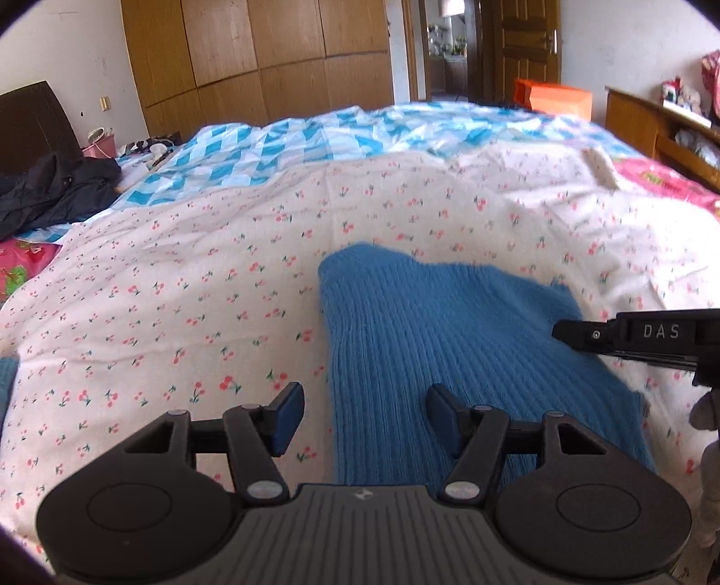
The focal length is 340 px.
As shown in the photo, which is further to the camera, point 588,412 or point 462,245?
point 462,245

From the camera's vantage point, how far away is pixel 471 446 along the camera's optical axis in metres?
0.076

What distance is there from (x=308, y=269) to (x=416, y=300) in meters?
0.138

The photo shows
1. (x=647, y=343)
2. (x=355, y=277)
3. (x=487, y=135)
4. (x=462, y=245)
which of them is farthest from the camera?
(x=487, y=135)

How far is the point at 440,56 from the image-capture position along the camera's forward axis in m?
4.171

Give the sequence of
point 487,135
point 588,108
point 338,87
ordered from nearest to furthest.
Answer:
point 487,135, point 588,108, point 338,87

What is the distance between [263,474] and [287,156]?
65.5 centimetres

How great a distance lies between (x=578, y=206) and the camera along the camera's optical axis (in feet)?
1.159

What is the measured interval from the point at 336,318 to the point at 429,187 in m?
0.251

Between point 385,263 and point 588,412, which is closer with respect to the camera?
point 588,412

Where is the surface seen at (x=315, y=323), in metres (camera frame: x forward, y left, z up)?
(0.261, 0.037, -0.009)

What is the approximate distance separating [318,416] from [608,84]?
7.801 ft

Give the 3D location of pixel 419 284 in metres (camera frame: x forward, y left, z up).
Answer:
(0.234, -0.040, 0.019)

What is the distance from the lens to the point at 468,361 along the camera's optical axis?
0.560 feet

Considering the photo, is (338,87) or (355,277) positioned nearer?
(355,277)

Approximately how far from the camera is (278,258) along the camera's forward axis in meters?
0.339

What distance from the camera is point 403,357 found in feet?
0.575

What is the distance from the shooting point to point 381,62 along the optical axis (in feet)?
5.685

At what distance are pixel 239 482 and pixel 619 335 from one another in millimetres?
158

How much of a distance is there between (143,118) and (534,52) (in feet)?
9.372

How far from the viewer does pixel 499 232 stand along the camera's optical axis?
0.331 m

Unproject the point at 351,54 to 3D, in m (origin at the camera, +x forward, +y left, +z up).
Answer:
(1.661, 0.073, 1.623)

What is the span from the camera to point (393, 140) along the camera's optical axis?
2.147ft
